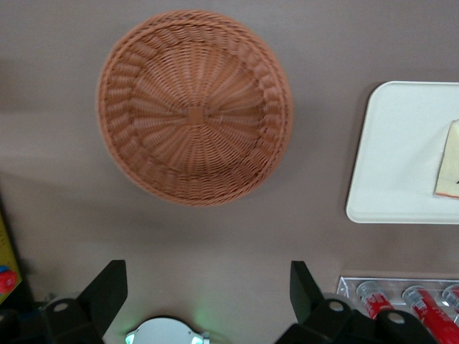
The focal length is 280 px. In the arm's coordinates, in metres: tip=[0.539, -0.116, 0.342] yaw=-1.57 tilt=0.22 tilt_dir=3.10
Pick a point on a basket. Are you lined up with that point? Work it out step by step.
Basket: pixel (195, 104)
Spot straight below the gripper: (224, 133)
Offset right in the image ≈ -0.046 m
Offset up in the image ≈ 0.048 m
Image right, in the arm's axes = (cos(yaw), sin(yaw)) = (cos(-1.57), sin(-1.57)) = (0.001, -1.000)
Image up, in the arm's axes = (-sin(yaw), cos(yaw)) = (1.000, 0.001)
Move = offset right * image right + offset up * image up = -0.046 * (0.001, -1.000) + 0.048 * (1.000, 0.001) = (0.048, 0.046) m
Target = tip + move = (0.539, -0.116) + (0.048, 0.046) = (0.587, -0.070) m
Distance to move = sqrt(0.048^2 + 0.046^2) = 0.066 m
Lined up (within 0.02 m)? 0.066 >= 0.02, so no
